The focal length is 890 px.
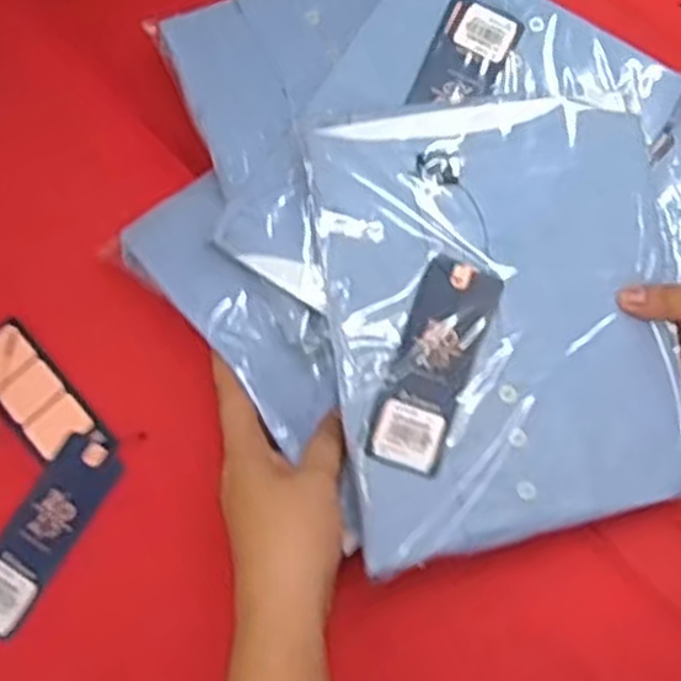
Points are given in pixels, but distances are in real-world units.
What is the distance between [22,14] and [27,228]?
181 mm

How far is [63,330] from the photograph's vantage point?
63.8cm

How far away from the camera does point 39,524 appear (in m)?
0.62

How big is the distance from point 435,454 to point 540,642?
141 mm

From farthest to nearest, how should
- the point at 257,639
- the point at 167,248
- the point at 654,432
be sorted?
the point at 167,248, the point at 654,432, the point at 257,639

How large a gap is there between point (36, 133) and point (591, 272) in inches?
16.52

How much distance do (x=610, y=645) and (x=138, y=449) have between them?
320mm

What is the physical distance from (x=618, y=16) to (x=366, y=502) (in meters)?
0.41

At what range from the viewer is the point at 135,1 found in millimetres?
689

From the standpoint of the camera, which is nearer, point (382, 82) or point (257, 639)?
point (257, 639)

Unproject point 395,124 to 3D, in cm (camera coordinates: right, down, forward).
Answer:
(3.4, -13.4, 53.4)

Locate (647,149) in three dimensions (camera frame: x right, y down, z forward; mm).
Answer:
(201, -125, 550)

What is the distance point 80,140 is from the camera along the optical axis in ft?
2.19

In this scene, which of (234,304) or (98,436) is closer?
(234,304)

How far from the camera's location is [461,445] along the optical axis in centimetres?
52.8

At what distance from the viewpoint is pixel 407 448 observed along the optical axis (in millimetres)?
531

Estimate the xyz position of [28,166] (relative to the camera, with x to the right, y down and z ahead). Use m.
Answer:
(-0.225, -0.132, 0.669)

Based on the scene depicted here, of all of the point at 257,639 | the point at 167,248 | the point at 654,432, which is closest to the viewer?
the point at 257,639

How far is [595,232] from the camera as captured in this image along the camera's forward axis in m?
0.54

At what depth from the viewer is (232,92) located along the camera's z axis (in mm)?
591

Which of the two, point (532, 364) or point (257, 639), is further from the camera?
point (532, 364)

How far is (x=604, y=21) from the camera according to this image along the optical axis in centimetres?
64.3

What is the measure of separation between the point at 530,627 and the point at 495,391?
15.4cm
